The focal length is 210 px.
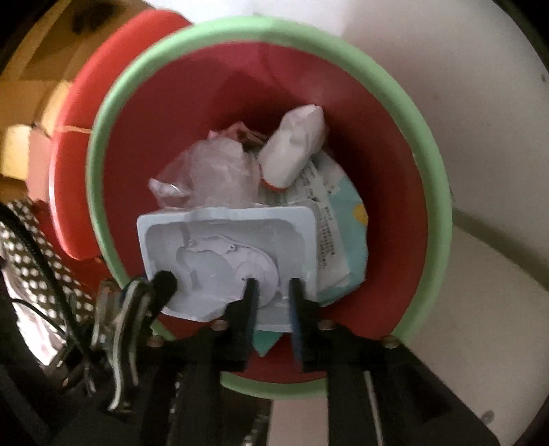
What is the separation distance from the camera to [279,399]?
115mm

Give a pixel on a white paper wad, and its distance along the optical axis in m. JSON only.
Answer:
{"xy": [294, 148], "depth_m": 0.157}

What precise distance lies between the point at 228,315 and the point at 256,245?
4.7 cm

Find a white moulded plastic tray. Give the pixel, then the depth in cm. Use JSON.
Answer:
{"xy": [223, 247], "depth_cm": 12.7}

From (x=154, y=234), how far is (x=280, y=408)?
270 mm

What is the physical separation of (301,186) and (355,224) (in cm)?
5.7

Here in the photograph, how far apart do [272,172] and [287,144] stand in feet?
0.08

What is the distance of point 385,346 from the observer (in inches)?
2.60

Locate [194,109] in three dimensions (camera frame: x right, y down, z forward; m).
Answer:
(-0.069, -0.106, 0.154)

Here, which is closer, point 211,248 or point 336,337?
point 336,337

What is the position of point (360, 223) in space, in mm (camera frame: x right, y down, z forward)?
(58, -5, 135)

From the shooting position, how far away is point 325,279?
132mm

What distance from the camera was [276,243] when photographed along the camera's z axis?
0.403 feet

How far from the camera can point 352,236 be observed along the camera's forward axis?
0.437ft

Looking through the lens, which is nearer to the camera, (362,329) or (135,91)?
(135,91)

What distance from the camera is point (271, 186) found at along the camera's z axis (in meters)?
0.17

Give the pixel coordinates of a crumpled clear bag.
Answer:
(208, 172)

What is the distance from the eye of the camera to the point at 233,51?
92 mm

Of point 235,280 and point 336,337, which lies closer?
point 336,337

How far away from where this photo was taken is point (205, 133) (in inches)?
7.73

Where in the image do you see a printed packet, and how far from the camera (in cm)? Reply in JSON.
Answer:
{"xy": [340, 226], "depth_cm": 14.1}
